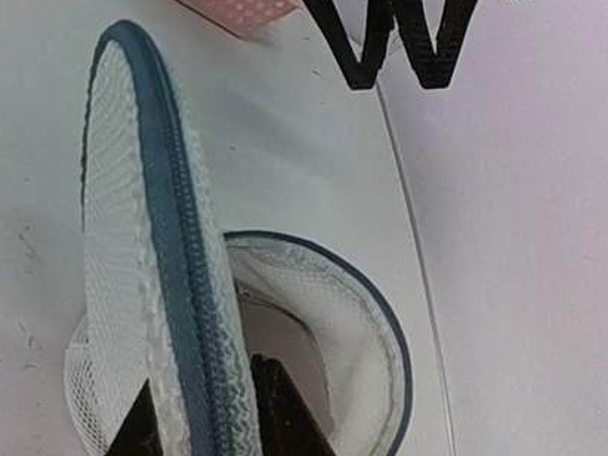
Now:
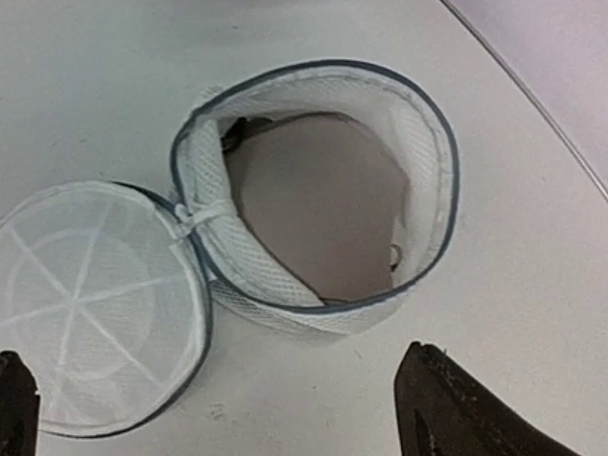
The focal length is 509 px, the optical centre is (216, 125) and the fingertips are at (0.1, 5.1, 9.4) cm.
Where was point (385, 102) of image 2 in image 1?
[365, 347]
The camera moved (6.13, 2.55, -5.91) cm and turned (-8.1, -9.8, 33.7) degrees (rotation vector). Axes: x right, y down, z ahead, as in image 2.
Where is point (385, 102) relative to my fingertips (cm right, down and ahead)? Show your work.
In image 1: (365, 347)
Lens distortion: too large to triangulate
Depth ~ 30.4 cm
Right of the camera ~ 10.5 cm
Down from the camera ~ -1.4 cm
Offset = (right, down, depth) - fingertips = (10.5, -1.4, 30.4) - (0.1, 5.1, 9.4) = (10.4, -6.5, 21.0) cm
Between the fingers? no
